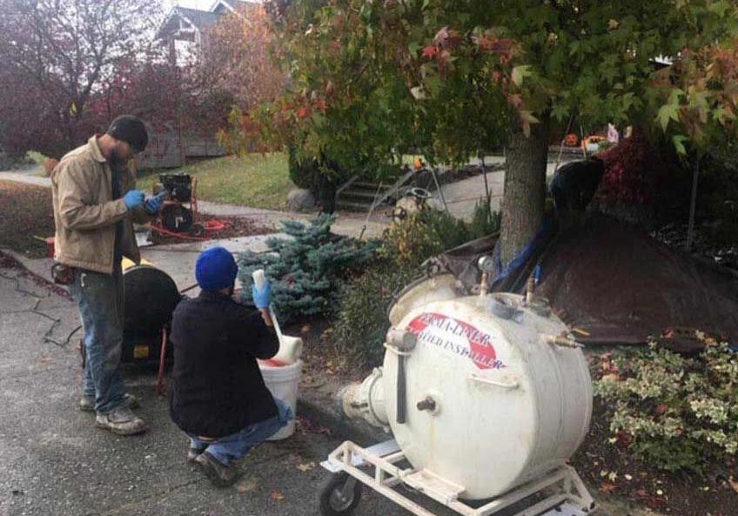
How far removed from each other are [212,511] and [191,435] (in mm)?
397

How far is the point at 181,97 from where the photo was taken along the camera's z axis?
11523 millimetres

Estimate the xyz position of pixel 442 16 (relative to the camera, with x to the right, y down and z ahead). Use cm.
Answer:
(36, -117, 342)

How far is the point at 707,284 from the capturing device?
4.77m

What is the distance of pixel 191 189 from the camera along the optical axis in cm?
1173

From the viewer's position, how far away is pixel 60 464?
12.7 feet

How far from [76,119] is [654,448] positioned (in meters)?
10.1

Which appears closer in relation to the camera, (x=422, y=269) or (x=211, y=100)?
(x=422, y=269)

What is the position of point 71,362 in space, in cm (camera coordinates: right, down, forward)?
(-233, 82, 554)

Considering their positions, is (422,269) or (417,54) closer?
(417,54)

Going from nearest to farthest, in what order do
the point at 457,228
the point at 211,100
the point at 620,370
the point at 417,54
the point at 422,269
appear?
the point at 417,54 < the point at 620,370 < the point at 422,269 < the point at 457,228 < the point at 211,100

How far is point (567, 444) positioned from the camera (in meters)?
2.79

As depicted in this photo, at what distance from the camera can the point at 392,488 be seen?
11.6 ft

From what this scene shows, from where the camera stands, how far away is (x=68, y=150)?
11.0 m

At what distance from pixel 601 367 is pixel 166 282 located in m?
3.02

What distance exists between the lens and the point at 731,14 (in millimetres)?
3045

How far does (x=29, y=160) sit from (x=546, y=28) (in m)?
27.1

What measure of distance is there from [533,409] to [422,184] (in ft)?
36.2

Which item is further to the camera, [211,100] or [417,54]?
[211,100]

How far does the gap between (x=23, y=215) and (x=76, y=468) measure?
9696mm

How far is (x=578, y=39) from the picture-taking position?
3.54 metres

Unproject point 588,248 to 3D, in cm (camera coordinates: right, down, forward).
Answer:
(151, -7, 486)

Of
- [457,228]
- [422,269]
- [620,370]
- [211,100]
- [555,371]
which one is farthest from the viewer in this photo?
[211,100]
